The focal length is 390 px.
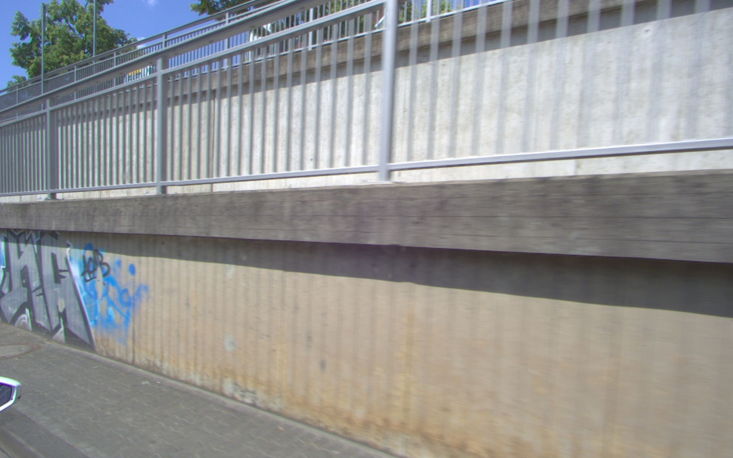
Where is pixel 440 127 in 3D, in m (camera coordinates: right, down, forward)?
(0.42, -0.56, 2.23)

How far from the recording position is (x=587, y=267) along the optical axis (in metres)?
1.77

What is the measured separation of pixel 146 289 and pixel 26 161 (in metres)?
3.46

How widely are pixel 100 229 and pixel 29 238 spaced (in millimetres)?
2165

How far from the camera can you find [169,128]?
3647 millimetres

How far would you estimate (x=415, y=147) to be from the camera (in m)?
2.27

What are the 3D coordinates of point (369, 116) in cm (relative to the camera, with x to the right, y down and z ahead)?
(2, -68, 244)

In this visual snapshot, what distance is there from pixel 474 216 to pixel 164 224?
267 cm

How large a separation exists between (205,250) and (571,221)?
270 centimetres

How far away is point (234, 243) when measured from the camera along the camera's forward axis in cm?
300

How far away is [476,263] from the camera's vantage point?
6.67 feet

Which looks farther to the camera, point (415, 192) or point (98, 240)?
point (98, 240)

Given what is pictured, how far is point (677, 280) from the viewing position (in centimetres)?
161

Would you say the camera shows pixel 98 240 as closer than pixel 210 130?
No

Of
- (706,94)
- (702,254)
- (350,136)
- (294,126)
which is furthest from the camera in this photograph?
(294,126)

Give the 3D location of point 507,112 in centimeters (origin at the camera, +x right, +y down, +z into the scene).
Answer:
(74, -58, 203)

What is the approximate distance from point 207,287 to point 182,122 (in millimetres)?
1444

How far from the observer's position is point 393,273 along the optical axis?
227 centimetres

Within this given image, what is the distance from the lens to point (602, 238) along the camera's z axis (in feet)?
5.44

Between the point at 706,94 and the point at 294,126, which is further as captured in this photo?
the point at 294,126

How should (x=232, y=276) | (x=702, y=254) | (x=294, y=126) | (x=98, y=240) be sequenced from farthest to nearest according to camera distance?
(x=98, y=240) → (x=232, y=276) → (x=294, y=126) → (x=702, y=254)

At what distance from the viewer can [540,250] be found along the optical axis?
1781 mm

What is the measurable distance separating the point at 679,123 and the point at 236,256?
4.99 metres
